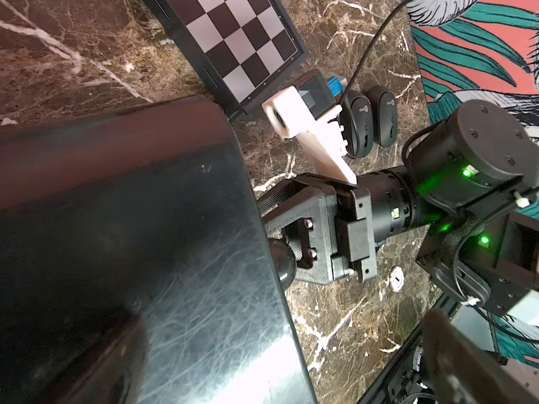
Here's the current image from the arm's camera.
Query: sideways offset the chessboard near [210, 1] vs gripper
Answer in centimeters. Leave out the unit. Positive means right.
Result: -7.3
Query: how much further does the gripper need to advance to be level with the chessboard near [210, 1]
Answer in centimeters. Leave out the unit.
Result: 26.2
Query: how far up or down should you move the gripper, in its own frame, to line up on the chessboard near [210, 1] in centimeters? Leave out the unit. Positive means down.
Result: -10.0
